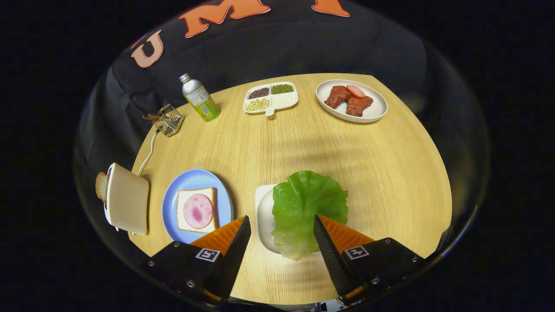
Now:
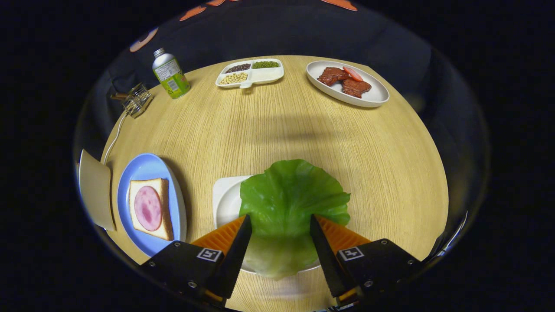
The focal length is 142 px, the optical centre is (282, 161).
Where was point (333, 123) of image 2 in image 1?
[339, 140]
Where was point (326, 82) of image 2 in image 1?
[333, 104]
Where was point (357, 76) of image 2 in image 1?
[360, 92]
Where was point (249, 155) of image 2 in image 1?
[278, 169]
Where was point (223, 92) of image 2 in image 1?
[251, 118]
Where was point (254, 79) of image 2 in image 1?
[275, 105]
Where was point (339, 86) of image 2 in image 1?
[344, 105]
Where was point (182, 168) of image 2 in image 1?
[228, 179]
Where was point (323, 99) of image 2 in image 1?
[331, 120]
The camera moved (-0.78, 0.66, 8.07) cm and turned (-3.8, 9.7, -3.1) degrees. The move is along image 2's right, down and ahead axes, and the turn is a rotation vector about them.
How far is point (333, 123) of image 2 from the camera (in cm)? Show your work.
Same point in image 1: (339, 140)
Lens distortion: too large to triangulate
Depth by eye ~ 21.6 cm
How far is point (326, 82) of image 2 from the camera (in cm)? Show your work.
Same point in image 1: (333, 104)
Lens distortion: too large to triangulate
Depth by eye ~ 23.4 cm
